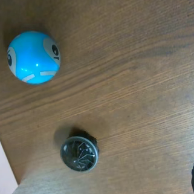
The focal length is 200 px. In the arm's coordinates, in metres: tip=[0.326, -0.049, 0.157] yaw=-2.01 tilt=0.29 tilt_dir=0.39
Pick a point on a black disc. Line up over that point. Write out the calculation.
Black disc: pixel (80, 153)
Spot straight below the gripper: (115, 99)
Gap right in the picture ≈ -0.043 m
Gap up in the picture ≈ -0.071 m
Picture right, in the arm's axes = (cos(yaw), sin(yaw)) = (cos(-2.01), sin(-2.01)) = (-0.425, -0.905)
Picture up, in the arm's axes = (-sin(yaw), cos(yaw)) = (0.905, -0.425)
Move = gap right · picture right + gap up · picture up = -0.043 · (-0.425, -0.905) + (-0.071) · (0.905, -0.425) = (-0.046, 0.069) m
Goal = tip + move = (0.326, -0.049) + (-0.046, 0.069) = (0.280, 0.020) m
Distance to move = √((-0.046)² + 0.069²) = 0.083 m
Lined up before the move (within 0.02 m)? 0.083 ≥ 0.02, so no
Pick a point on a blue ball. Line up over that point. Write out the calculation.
Blue ball: pixel (33, 57)
Spot straight below the gripper: (115, 99)
Gap right in the picture ≈ -0.083 m
Gap up in the picture ≈ 0.055 m
Picture right, in the arm's axes = (cos(yaw), sin(yaw)) = (cos(-2.01), sin(-2.01)) = (-0.425, -0.905)
Picture up, in the arm's axes = (-sin(yaw), cos(yaw)) = (0.905, -0.425)
Move = gap right · picture right + gap up · picture up = -0.083 · (-0.425, -0.905) + 0.055 · (0.905, -0.425) = (0.085, 0.052) m
Goal = tip + move = (0.326, -0.049) + (0.085, 0.052) = (0.411, 0.003) m
Distance to move = √(0.085² + 0.052²) = 0.100 m
Lined up before the move (within 0.02 m)? 0.100 ≥ 0.02, so no
